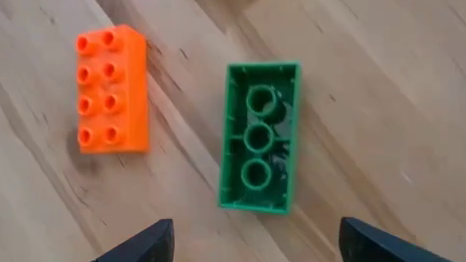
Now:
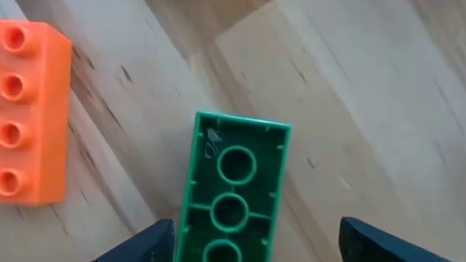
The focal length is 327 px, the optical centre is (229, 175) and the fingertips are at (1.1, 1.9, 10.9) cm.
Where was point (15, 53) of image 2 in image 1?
[109, 49]
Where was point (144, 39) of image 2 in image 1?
[193, 25]
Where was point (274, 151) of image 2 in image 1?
[289, 84]
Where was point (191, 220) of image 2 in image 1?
[232, 148]
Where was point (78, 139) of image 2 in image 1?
[156, 108]
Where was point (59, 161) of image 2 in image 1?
[142, 119]
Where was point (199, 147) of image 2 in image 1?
[232, 91]
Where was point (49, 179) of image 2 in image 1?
[136, 131]
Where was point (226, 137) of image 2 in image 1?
[252, 80]
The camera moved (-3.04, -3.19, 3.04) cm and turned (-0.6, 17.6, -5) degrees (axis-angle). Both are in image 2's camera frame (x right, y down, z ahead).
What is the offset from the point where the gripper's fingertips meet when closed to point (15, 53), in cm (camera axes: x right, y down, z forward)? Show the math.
In image 1: (109, 49)
Lens distortion: small
With the camera's turn undone = (109, 49) rotated by (0.6, -17.6, 5) degrees = (-10, 5)
Shift in y = 5 - 53 = -48 px
Pixels from centre = 5 - 175 = -170 px
Depth = (focal length × move down - pixels from centre × move ahead) / shift = (327 × (-3.19) - (-170) × 3.04) / (-48) = (-1043.13 - (-516.8)) / (-48) = -526.33 / (-48) = 11.0 cm
Right of the camera = (x - centre x) × depth / focal length = (15 - 229) × 11.0 / 327 = -7.2 cm
Down from the camera = (y - centre y) × depth / focal length = (53 - 175) × 11.0 / 327 = -4.1 cm
From the fingertips = (right, down, depth) - fingertips = (-7.2, -4.1, 11.0) - (1.1, 1.9, 10.9) = (-8.3, -6.0, 0.1) cm
Would closing now pinch that exact spot? no
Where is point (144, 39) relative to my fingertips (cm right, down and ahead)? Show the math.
In image 1: (193, 25)
Lens distortion: small
With the camera's turn undone = (193, 25) rotated by (0.6, -17.6, 5) degrees = (99, 1)
Shift in x = 99 - 144 = -45 px
Pixels from centre = 99 - 229 = -130 px
Depth = (focal length × move right - pixels from centre × move ahead) / shift = (327 × (-3.04) - (-130) × 3.04) / (-45) = (-994.08 - (-395.2)) / (-45) = -598.88 / (-45) = 13.3 cm
Right of the camera = (x - centre x) × depth / focal length = (144 - 229) × 13.3 / 327 = -3.5 cm
Down from the camera = (y - centre y) × depth / focal length = (39 - 175) × 13.3 / 327 = -5.5 cm
From the fingertips = (right, down, depth) - fingertips = (-3.5, -5.5, 13.3) - (1.1, 1.9, 10.9) = (-4.6, -7.4, 2.4) cm
Would closing now pinch that exact spot? no
